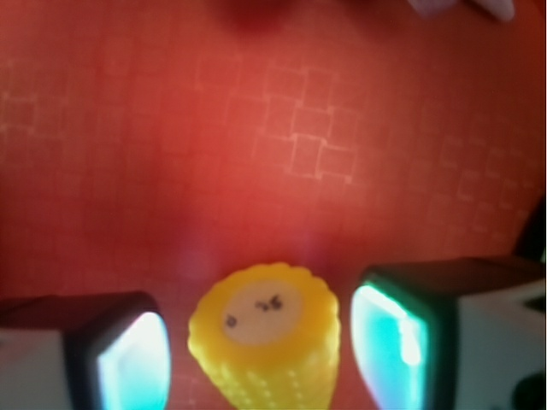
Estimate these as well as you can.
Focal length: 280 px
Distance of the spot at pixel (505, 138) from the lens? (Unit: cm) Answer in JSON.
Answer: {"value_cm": 7.6}
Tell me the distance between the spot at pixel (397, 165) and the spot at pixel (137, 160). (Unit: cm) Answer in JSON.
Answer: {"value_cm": 6.7}
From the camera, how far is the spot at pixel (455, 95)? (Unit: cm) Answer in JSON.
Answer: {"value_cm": 7.3}
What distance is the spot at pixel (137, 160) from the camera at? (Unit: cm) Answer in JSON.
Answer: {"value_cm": 6.9}
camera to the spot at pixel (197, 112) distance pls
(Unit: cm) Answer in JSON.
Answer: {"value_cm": 6.8}
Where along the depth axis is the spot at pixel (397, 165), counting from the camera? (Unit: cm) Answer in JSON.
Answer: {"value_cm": 7.4}
